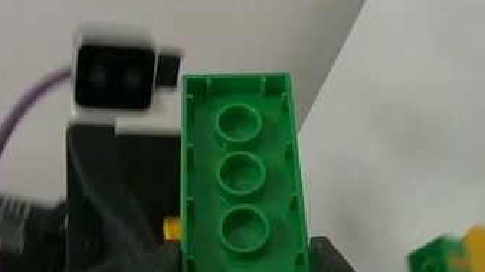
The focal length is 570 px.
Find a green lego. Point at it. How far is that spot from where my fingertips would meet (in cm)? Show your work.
Where the fingertips would meet: at (248, 250), depth ≈ 14.9 cm
Green lego: at (242, 205), depth ≈ 14.7 cm
Ahead = object depth - fingertip depth = 14.7 - 14.9 = -0.2 cm
Right of the fingertips ≈ -0.2 cm
Down from the fingertips ≈ -1.2 cm
Straight-line distance = √(ahead² + right² + down²) = √((-0.2)² + (-0.2)² + (-1.2)²) = 1.2 cm
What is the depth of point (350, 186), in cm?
55.9
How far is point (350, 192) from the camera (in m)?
0.556
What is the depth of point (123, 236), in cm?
22.7
